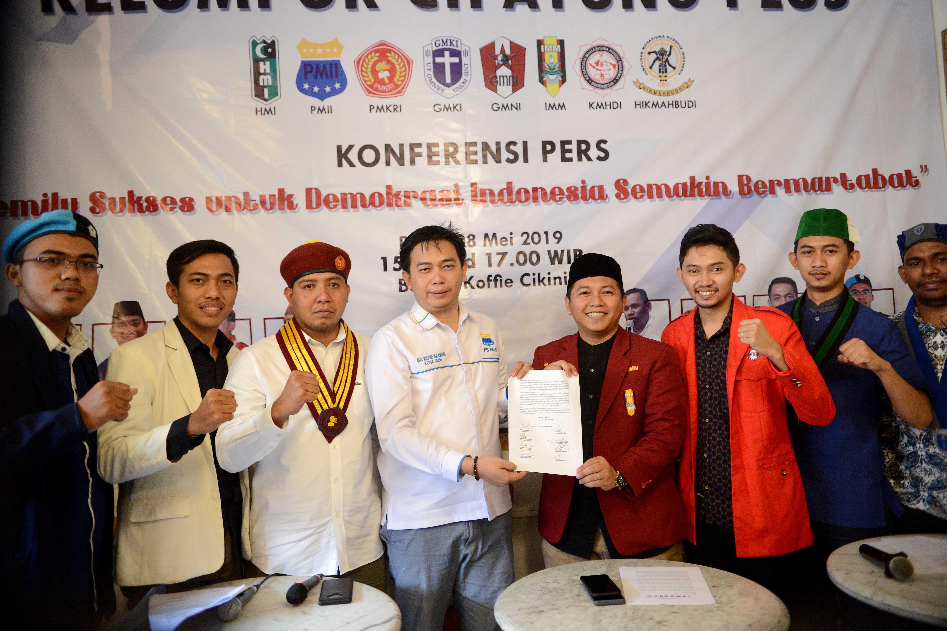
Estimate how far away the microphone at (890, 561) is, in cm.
185.1
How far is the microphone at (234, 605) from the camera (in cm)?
180.0
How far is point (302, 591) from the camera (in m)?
1.829
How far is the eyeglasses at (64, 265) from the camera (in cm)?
175.4
